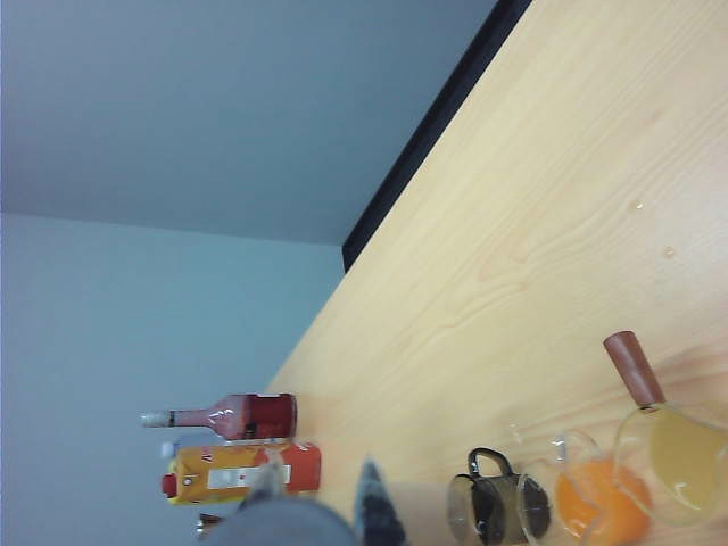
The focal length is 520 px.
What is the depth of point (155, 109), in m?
1.855
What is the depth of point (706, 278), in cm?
30.5
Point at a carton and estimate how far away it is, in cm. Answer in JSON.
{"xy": [246, 471], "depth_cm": 83.4}
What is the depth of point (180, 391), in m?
2.150
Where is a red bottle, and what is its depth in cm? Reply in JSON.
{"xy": [226, 415], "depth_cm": 100.0}
